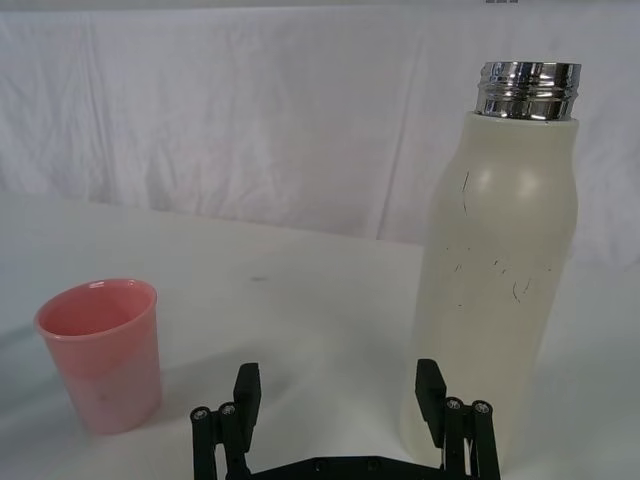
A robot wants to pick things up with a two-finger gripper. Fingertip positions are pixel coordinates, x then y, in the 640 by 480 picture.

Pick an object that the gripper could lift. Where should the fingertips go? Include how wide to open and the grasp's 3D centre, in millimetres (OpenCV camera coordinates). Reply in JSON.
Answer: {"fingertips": [[24, 367], [178, 322]], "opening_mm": 90, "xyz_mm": [-140, 63, 254]}

